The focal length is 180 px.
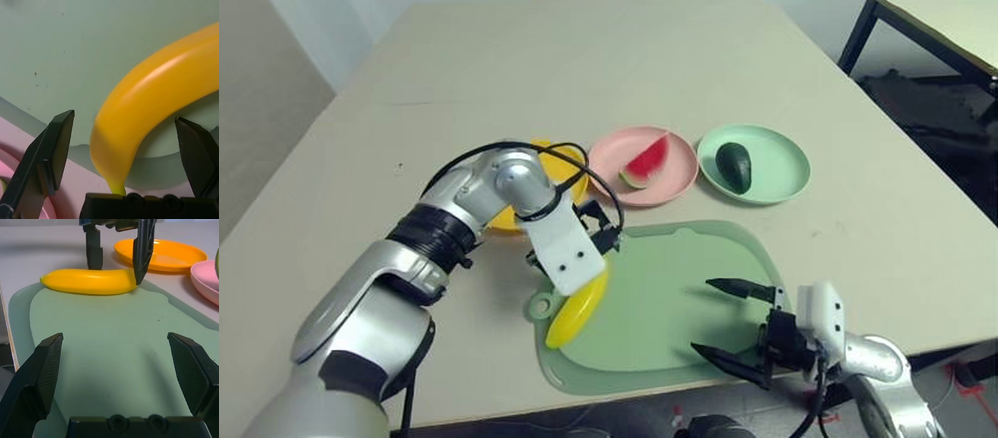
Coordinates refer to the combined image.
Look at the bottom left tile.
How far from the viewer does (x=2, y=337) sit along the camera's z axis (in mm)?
1168

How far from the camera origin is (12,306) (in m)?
0.226

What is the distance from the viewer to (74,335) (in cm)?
19.2

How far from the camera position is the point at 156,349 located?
0.607 ft

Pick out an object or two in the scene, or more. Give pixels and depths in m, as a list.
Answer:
- pink plate (211,283): 0.314 m

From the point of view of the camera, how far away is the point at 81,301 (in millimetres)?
248

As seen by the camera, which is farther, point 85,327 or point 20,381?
point 85,327

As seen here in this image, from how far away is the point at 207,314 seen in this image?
0.805 ft

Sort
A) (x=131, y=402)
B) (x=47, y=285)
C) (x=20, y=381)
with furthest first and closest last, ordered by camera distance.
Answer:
(x=47, y=285) > (x=131, y=402) > (x=20, y=381)

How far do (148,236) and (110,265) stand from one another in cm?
14.6

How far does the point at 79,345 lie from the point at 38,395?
10.4cm

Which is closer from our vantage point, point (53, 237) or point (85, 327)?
point (85, 327)

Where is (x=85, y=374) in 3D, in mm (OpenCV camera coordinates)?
(-21, 40, 154)

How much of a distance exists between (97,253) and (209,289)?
0.565 feet

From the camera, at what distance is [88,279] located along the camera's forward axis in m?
0.250

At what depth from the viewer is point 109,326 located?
0.209 m

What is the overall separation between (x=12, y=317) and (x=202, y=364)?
20.3 centimetres

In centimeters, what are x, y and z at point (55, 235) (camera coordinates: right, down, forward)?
(-15.7, -27.3, 51.6)
